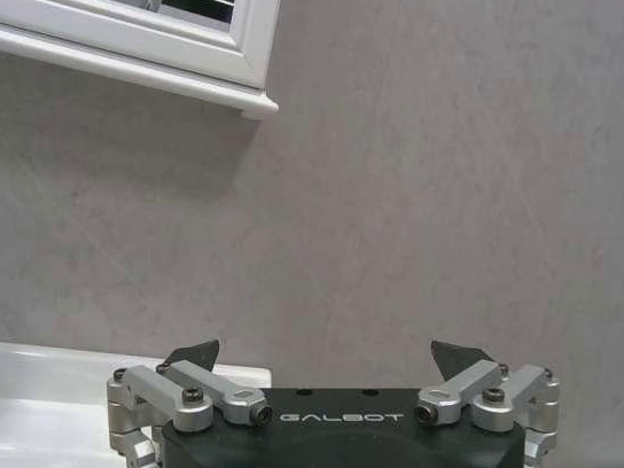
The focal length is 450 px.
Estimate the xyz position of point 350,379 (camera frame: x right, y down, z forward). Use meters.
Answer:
(0.061, 0.236, 0.715)

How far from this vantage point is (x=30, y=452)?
0.49m

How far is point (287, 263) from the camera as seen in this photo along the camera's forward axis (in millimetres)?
649

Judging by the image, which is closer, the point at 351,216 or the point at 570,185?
the point at 351,216

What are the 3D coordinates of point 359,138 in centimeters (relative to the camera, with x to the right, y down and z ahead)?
(6.7, -13.7, 64.1)

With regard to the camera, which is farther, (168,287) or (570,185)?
(570,185)

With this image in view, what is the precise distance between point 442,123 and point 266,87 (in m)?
0.27

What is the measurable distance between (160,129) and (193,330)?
0.931ft

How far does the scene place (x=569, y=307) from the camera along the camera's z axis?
805 mm

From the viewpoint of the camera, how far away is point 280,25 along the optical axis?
58.7 centimetres

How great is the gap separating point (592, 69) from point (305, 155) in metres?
0.48

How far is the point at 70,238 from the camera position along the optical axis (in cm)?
57.0

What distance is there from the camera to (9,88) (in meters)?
0.53

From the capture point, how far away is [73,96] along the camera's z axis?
0.54 metres

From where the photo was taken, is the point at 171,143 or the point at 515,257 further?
the point at 515,257

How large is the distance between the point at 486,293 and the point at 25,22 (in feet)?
2.39

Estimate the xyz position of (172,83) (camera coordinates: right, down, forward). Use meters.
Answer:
(-0.152, -0.164, 0.482)

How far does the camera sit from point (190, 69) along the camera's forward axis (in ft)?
1.60

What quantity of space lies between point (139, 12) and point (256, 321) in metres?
0.42

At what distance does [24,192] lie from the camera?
1.796 ft

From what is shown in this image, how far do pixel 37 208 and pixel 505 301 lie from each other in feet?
2.40

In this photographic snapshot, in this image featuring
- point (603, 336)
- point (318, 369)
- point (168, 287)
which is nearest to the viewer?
point (168, 287)

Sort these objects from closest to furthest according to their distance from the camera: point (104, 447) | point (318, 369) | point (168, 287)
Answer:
point (104, 447)
point (168, 287)
point (318, 369)
